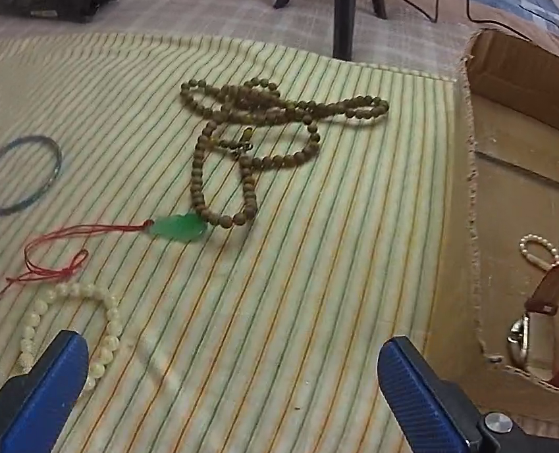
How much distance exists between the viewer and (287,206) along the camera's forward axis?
0.737ft

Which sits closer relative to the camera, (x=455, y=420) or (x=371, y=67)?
(x=455, y=420)

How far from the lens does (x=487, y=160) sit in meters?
0.25

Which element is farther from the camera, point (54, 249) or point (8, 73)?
point (8, 73)

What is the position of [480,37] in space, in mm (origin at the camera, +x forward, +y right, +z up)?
(256, 157, 141)

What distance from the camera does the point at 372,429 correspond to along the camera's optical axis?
159 mm

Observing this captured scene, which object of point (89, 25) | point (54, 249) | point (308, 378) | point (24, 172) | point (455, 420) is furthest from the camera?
point (89, 25)

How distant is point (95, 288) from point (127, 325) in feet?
0.08

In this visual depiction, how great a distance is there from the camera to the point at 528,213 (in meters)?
0.23

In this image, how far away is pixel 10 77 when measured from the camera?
0.30 metres

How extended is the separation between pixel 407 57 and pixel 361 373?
0.941 ft

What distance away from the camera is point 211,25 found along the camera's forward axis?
0.35 meters

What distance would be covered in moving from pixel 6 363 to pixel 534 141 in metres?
0.38

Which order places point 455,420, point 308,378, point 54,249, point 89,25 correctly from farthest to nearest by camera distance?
1. point 89,25
2. point 54,249
3. point 308,378
4. point 455,420

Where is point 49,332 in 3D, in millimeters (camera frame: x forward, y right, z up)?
(174, -113, -54)

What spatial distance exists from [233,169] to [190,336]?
0.11m

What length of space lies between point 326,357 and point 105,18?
400mm

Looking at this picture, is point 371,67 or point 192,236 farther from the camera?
point 371,67

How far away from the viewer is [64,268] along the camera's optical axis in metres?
0.19

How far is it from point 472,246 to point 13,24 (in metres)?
0.52

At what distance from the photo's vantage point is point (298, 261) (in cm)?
20.6

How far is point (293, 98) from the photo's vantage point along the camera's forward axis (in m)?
0.28

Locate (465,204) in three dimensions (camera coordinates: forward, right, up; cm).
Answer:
(16.7, 8.3, 1.0)
